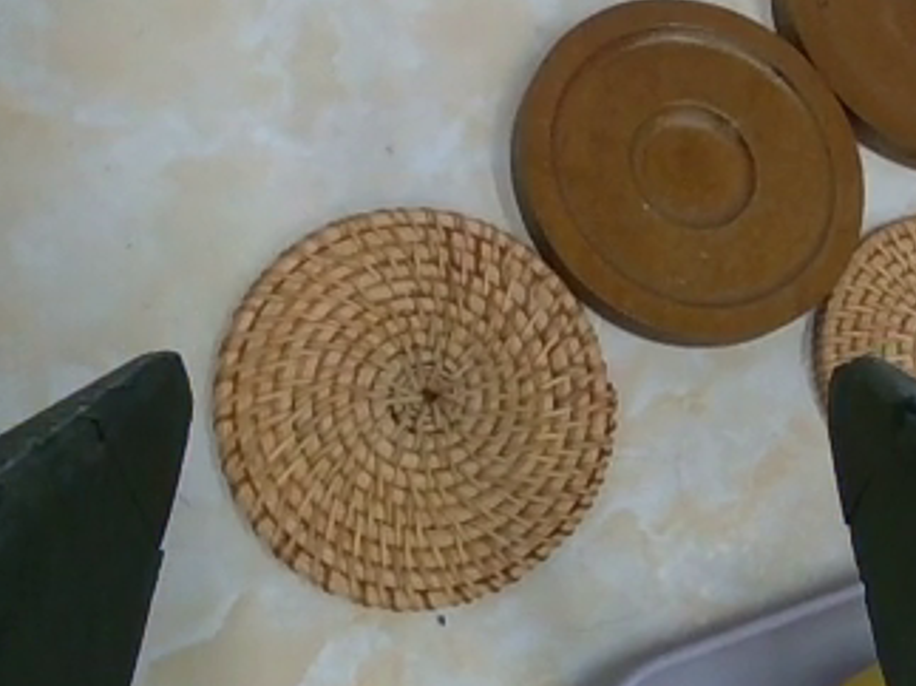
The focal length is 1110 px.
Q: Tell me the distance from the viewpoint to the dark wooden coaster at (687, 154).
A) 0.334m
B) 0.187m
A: A
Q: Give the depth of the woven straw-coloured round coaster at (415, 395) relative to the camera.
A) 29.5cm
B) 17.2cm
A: A
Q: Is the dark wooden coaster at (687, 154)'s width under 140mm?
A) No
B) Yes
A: B
